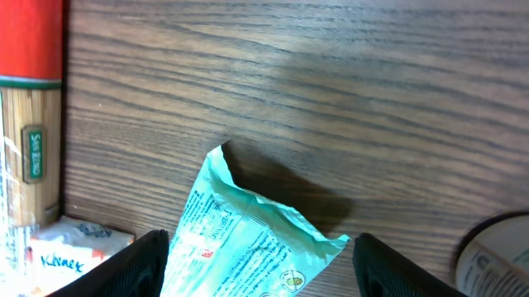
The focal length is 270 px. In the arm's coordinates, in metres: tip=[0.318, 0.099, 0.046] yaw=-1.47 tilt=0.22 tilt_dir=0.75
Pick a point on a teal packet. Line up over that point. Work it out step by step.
Teal packet: pixel (250, 251)
Going straight down, the gripper lands at: (272, 199)
Error right in the image ≈ -0.009 m
Error up in the image ≈ -0.024 m
Image right, in the arm's axes = (cos(yaw), sin(yaw)) = (cos(-1.47), sin(-1.47)) = (0.101, -0.995)
Image up, in the arm's axes = (-sin(yaw), cos(yaw)) = (0.995, 0.101)
Move = error right × image right + error up × image up = -0.009 × (0.101, -0.995) + (-0.024) × (0.995, 0.101) = (-0.025, 0.007) m
Goal = tip + move = (0.318, 0.099) + (-0.025, 0.007) = (0.293, 0.106) m
Distance to move = √((-0.025)² + 0.007²) = 0.026 m
Already lined up (within 0.02 m)? 0.026 ≥ 0.02, so no
